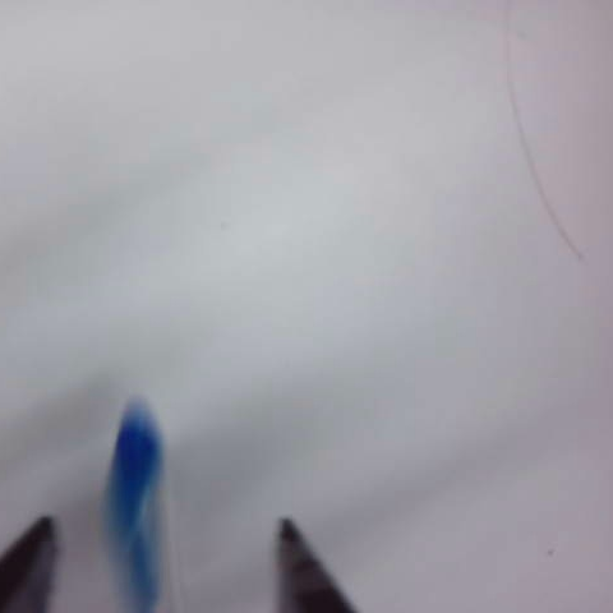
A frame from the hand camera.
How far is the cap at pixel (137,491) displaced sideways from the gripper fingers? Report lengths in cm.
left 1.3

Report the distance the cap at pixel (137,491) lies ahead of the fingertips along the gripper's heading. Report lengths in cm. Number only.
4.5

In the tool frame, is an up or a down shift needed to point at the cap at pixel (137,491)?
down

